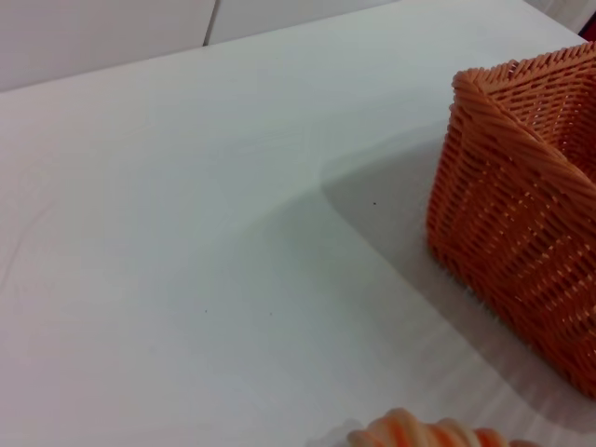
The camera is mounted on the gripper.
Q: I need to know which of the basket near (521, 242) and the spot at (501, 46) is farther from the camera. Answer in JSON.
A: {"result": "spot at (501, 46)"}
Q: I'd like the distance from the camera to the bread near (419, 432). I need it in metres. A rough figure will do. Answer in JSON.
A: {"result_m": 0.23}
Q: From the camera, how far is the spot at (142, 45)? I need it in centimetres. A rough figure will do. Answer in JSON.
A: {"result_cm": 35}
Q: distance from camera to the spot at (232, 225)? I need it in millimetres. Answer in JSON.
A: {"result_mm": 287}
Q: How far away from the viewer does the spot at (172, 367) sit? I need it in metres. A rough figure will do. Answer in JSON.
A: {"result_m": 0.22}
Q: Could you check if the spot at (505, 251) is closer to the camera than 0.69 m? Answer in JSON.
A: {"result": true}
